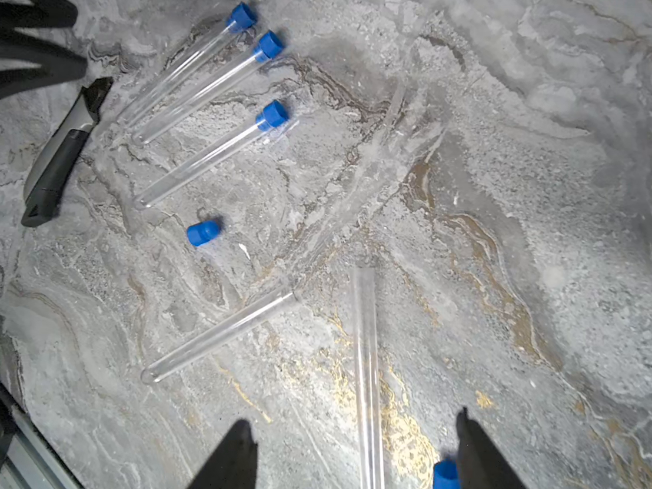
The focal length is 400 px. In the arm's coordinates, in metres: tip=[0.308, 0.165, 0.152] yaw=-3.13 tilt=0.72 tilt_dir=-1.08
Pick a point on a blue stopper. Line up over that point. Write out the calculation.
Blue stopper: at (446, 486)
Where the gripper would land: (456, 356)
Gap right in the image ≈ -0.006 m
Gap up in the image ≈ -0.061 m
Image right, in the arm's axes = (cos(yaw), sin(yaw)) = (cos(-3.13), sin(-3.13)) = (-1.000, -0.012)
Image up, in the arm's axes = (-sin(yaw), cos(yaw)) = (0.012, -1.000)
Move = gap right × image right + gap up × image up = -0.006 × (-1.000, -0.012) + (-0.061) × (0.012, -1.000) = (0.005, 0.061) m
Target = tip + move = (0.308, 0.165) + (0.005, 0.061) = (0.313, 0.226) m
Length of the move = √(0.005² + 0.061²) = 0.061 m
Lined up before moving (within 0.02 m)? 0.061 ≥ 0.02, so no
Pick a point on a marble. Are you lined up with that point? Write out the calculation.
Marble: at (588, 75)
Where the gripper would land: (456, 356)
Gap right in the image ≈ 0.076 m
Gap up in the image ≈ 0.144 m
Image right, in the arm's axes = (cos(yaw), sin(yaw)) = (cos(-3.13), sin(-3.13)) = (-1.000, -0.012)
Image up, in the arm's axes = (-sin(yaw), cos(yaw)) = (0.012, -1.000)
Move = gap right × image right + gap up × image up = 0.076 × (-1.000, -0.012) + 0.144 × (0.012, -1.000) = (-0.074, -0.145) m
Target = tip + move = (0.308, 0.165) + (-0.074, -0.145) = (0.234, 0.020) m
Length of the move = √((-0.074)² + (-0.145)²) = 0.163 m
Lined up (within 0.02 m)? 0.163 ≥ 0.02, so no
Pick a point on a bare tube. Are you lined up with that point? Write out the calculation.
Bare tube: at (278, 300)
Where the gripper would land: (456, 356)
Gap right in the image ≈ -0.123 m
Gap up in the image ≈ 0.027 m
Image right, in the arm's axes = (cos(yaw), sin(yaw)) = (cos(-3.13), sin(-3.13)) = (-1.000, -0.012)
Image up, in the arm's axes = (-sin(yaw), cos(yaw)) = (0.012, -1.000)
Move = gap right × image right + gap up × image up = -0.123 × (-1.000, -0.012) + 0.027 × (0.012, -1.000) = (0.123, -0.026) m
Target = tip + move = (0.308, 0.165) + (0.123, -0.026) = (0.431, 0.139) m
Length of the move = √(0.123² + (-0.026)²) = 0.126 m
Lined up (within 0.02 m)? 0.126 ≥ 0.02, so no
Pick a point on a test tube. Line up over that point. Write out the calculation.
Test tube: at (274, 116)
Where the gripper would land: (456, 356)
Gap right in the image ≈ -0.123 m
Gap up in the image ≈ 0.148 m
Image right, in the arm's axes = (cos(yaw), sin(yaw)) = (cos(-3.13), sin(-3.13)) = (-1.000, -0.012)
Image up, in the arm's axes = (-sin(yaw), cos(yaw)) = (0.012, -1.000)
Move = gap right × image right + gap up × image up = -0.123 × (-1.000, -0.012) + 0.148 × (0.012, -1.000) = (0.125, -0.147) m
Target = tip + move = (0.308, 0.165) + (0.125, -0.147) = (0.433, 0.018) m
Length of the move = √(0.125² + (-0.147)²) = 0.193 m
Lined up before moving (within 0.02 m)? 0.193 ≥ 0.02, so no
